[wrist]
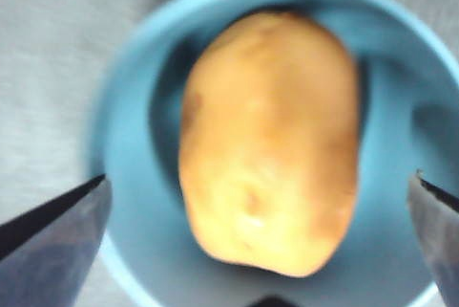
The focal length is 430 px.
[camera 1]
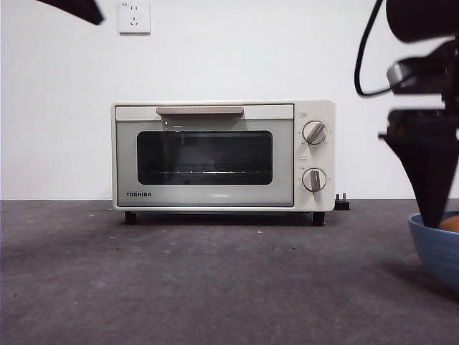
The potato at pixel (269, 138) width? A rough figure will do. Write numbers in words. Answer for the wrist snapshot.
six centimetres

